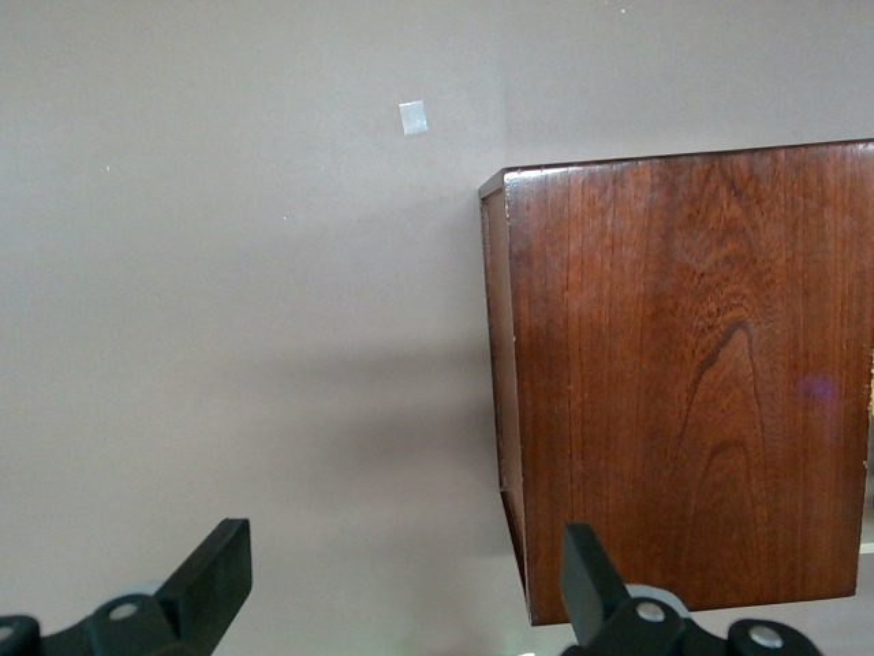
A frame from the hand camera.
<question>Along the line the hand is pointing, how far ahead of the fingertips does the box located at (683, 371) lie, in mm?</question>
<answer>204</answer>
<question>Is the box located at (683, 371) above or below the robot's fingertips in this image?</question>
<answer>above</answer>
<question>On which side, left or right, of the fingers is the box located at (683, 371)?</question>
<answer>right</answer>
